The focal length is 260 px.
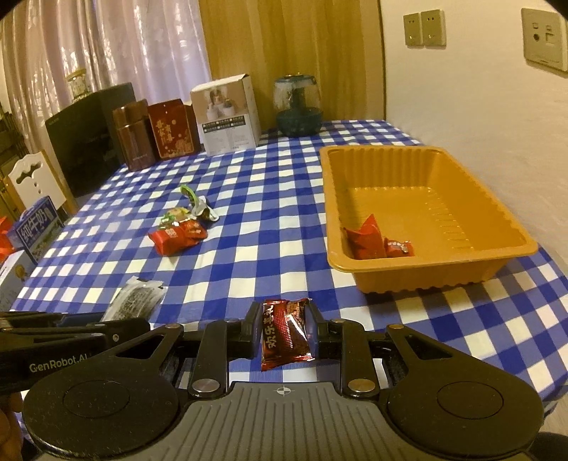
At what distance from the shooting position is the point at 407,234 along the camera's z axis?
30.9cm

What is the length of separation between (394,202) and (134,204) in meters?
0.491

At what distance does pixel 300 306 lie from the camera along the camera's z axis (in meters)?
0.136

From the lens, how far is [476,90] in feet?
1.023

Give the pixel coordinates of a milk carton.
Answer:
(36, 231)

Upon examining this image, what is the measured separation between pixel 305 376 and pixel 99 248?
0.396 meters

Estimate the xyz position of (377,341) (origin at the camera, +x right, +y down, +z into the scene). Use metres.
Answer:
(0.033, 0.033, 0.084)

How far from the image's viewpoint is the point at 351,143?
1.891 feet

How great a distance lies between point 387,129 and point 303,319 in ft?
2.244

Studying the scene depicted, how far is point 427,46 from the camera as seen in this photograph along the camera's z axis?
393 millimetres

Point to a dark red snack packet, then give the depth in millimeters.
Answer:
[284,332], 129 millimeters

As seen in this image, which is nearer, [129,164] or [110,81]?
[129,164]

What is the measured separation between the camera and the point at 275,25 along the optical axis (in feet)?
1.765

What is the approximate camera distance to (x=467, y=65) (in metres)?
0.306

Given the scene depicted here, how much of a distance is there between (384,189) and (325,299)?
0.238 m

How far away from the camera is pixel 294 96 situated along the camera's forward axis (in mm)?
584

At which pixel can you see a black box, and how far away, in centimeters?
(89, 138), 73.9 centimeters

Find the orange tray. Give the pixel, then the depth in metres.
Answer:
(444, 280), 0.218 metres

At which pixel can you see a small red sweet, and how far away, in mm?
[399, 247], 267 mm

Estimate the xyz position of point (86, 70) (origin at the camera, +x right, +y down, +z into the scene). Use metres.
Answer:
(-1.239, -1.117, 1.055)

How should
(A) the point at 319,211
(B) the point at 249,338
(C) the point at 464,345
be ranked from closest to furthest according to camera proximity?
(B) the point at 249,338 → (C) the point at 464,345 → (A) the point at 319,211
